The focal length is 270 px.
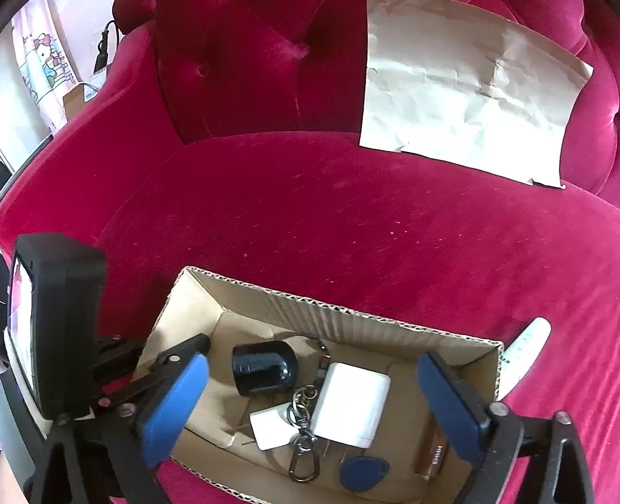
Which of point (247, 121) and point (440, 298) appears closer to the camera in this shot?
point (440, 298)

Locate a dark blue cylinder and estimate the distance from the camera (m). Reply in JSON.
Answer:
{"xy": [263, 369], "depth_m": 0.157}

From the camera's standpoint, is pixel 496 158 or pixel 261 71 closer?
pixel 496 158

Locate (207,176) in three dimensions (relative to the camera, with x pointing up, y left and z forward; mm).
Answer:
(113, 149, 356)

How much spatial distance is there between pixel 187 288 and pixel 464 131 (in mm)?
367

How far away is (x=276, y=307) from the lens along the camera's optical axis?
169 millimetres

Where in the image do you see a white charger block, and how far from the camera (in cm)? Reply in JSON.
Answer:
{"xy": [353, 405], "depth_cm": 14.3}

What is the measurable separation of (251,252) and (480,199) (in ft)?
0.84

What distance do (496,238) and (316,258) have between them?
7.35 inches

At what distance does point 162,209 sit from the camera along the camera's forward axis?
1.086 feet

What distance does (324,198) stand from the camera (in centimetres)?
28.5

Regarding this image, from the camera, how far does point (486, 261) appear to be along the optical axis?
8.30 inches

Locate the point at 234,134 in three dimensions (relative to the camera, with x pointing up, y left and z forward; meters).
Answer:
(0.220, 0.139, 0.444)

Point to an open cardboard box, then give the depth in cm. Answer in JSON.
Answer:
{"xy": [362, 315], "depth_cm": 13.6}

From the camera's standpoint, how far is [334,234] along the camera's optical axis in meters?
0.26

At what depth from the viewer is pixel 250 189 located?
0.32 m

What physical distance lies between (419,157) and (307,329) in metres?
0.26

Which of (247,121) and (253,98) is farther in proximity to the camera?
(247,121)

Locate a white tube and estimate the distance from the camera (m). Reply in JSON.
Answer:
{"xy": [526, 349], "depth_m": 0.143}

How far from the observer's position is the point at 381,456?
13.7 centimetres

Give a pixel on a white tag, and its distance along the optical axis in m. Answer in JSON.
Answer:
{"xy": [269, 427], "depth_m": 0.142}

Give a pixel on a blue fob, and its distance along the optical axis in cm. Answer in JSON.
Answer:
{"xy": [364, 474], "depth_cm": 12.7}

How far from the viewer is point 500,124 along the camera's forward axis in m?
0.26
